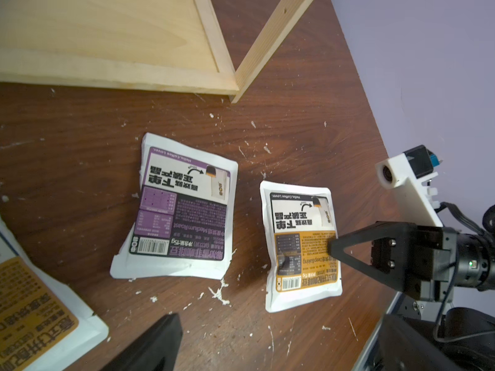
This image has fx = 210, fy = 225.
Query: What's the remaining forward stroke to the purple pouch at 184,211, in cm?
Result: 10.2 centimetres from the fingertips.
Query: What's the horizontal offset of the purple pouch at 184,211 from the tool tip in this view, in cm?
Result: 8.3 centimetres left, roughly.
